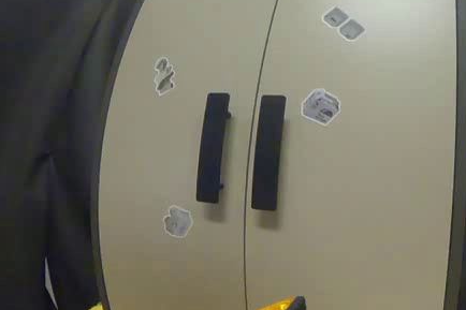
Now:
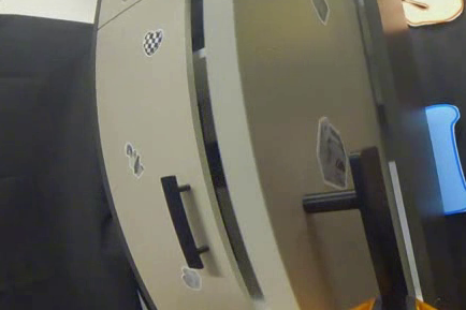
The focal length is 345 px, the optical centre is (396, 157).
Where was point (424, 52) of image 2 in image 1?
hidden
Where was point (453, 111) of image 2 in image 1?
hidden
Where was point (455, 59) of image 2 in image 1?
hidden
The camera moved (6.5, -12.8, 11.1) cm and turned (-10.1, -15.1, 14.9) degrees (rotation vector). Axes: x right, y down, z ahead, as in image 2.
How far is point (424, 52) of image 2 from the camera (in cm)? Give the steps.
Match in image 1: hidden, so can't triangulate
Depth by eye ≈ 43.2 cm
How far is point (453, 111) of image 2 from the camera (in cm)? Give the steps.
Match in image 1: hidden, so can't triangulate
Depth by eye ≈ 42.3 cm
